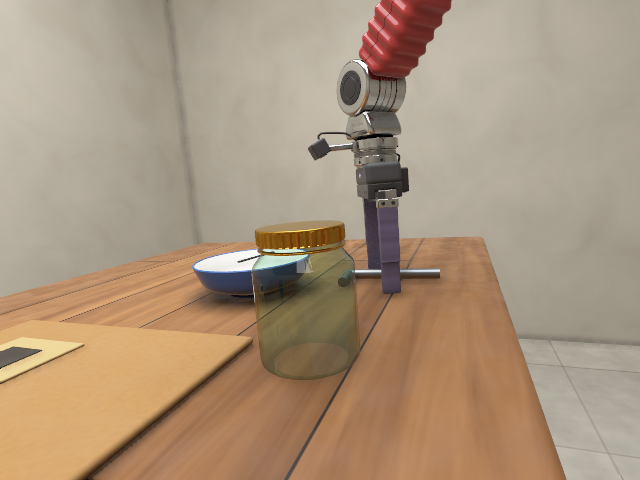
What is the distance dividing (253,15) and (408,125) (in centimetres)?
119.6

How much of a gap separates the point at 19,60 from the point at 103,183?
2.094 feet

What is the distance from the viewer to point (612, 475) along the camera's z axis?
1.140 metres

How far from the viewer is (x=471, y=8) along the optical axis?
1.934 meters

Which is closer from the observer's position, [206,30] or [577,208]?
[577,208]

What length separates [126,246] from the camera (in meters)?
2.187

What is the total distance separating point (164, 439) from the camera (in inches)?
9.63

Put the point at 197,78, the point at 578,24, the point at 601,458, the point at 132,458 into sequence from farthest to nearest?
1. the point at 197,78
2. the point at 578,24
3. the point at 601,458
4. the point at 132,458

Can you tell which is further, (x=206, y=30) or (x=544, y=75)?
(x=206, y=30)

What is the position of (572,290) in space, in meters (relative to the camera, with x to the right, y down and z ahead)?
(1.325, 0.265, 1.983)

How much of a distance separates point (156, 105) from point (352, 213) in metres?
1.438

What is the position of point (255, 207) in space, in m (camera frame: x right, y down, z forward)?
(-0.436, -0.220, 2.556)

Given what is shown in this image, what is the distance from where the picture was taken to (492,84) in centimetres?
195.6

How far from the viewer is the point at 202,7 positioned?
2.452 meters

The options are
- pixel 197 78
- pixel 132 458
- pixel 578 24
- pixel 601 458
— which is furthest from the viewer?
pixel 197 78

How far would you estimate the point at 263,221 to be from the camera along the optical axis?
255.2 cm

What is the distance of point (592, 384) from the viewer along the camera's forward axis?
1618mm

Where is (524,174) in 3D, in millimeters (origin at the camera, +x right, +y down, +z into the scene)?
(1068, -342, 1973)

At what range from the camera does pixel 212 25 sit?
2448mm

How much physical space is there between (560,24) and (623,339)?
1603mm

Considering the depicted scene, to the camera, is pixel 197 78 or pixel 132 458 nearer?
pixel 132 458

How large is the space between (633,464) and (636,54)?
1.719m

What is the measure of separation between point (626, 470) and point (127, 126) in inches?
106.06
